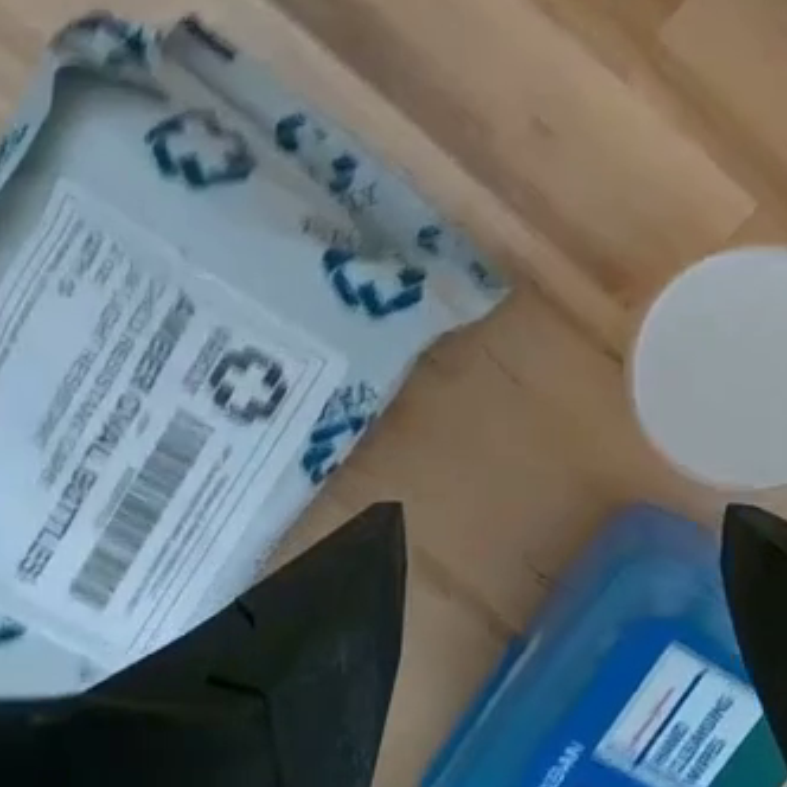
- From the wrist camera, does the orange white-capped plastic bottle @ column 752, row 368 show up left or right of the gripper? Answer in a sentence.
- To reach the orange white-capped plastic bottle @ column 752, row 368, the hand has to go right.
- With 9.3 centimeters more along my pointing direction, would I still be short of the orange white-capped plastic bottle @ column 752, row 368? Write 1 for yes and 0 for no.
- 0
